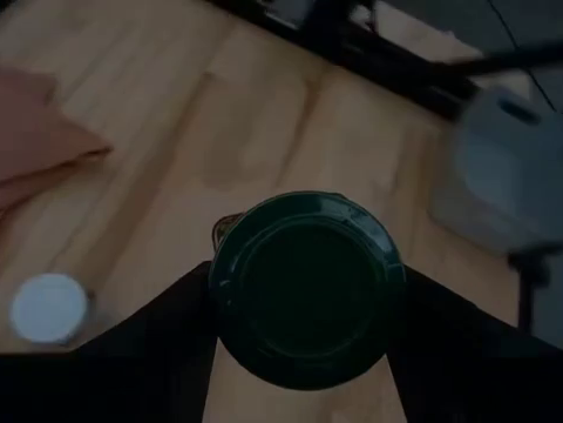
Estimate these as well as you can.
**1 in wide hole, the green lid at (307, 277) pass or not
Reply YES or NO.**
NO

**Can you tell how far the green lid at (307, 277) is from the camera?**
About 8 cm from the camera.

